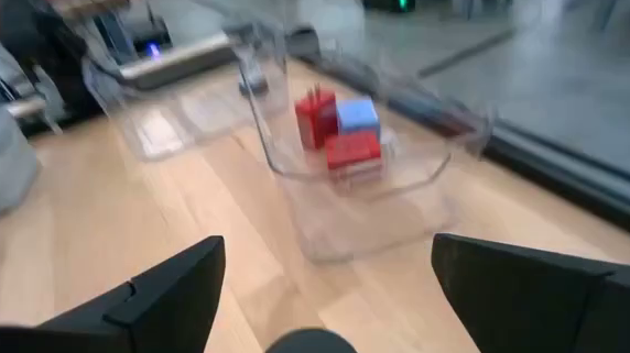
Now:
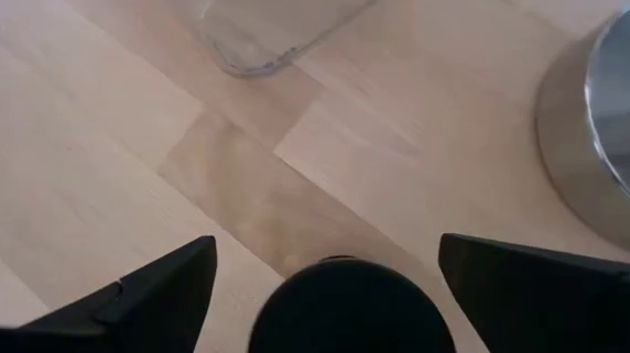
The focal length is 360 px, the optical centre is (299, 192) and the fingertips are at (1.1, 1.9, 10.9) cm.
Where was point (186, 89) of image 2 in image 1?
[276, 258]
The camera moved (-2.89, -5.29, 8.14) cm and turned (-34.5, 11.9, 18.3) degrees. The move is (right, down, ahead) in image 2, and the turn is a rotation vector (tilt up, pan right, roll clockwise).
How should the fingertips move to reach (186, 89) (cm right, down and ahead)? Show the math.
Same point in image 1: (276, 258)
Lens distortion: small, but the shift is too small to rely on once the turn is undone
Depth ≈ 20.7 cm
Right of the camera = (x - centre x) · depth / focal length = (186 - 299) · 20.7 / 360 = -6.5 cm
Down from the camera = (y - centre y) · depth / focal length = (89 - 192) · 20.7 / 360 = -5.9 cm
Offset = (right, down, depth) - fingertips = (-6.5, -5.9, 20.7) - (1.1, 1.9, 10.9) = (-7.6, -7.8, 9.8) cm
Would the fingertips close on that exact spot? no
